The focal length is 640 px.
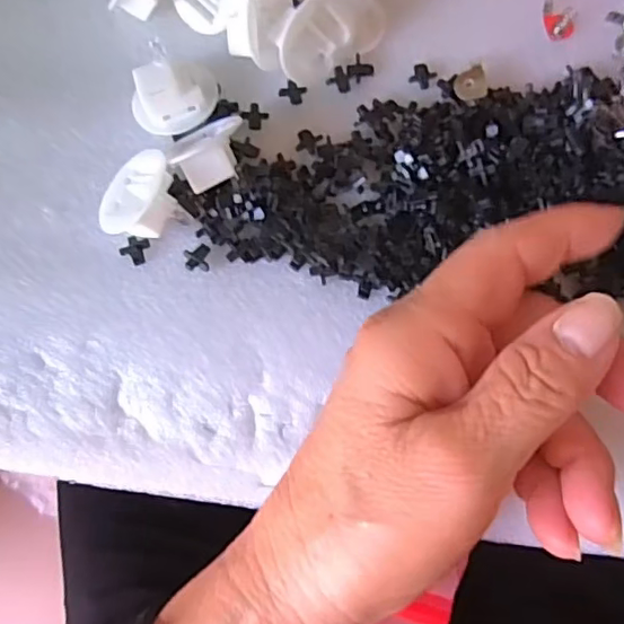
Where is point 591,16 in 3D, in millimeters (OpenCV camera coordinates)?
(113, -120, 268)

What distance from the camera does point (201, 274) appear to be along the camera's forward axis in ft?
0.759

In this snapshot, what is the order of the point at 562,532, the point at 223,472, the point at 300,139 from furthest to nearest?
1. the point at 300,139
2. the point at 223,472
3. the point at 562,532

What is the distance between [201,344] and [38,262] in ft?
0.226

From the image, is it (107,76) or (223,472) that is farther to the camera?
(107,76)

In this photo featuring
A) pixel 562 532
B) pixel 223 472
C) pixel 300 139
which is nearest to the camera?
pixel 562 532

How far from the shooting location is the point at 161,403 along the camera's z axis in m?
0.223

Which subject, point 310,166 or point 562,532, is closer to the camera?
point 562,532

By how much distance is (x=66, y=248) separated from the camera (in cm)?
23.3

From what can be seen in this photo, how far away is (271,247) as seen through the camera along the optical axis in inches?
9.13

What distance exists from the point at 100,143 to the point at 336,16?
3.96 inches

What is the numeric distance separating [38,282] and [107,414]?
0.182ft

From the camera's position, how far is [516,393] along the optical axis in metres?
0.159

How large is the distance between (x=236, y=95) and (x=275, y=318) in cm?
8.9

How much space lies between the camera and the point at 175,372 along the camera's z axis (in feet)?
0.734

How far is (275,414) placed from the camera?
225mm

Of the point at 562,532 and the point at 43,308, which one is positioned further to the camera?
the point at 43,308

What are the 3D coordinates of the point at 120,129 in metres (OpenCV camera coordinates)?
(-0.074, -0.070, 0.245)

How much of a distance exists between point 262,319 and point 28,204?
0.098m

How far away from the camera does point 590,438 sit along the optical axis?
0.624ft

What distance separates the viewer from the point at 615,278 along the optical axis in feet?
0.780

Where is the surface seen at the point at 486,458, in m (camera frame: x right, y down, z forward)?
(0.041, 0.035, 0.154)

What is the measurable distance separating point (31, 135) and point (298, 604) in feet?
0.634
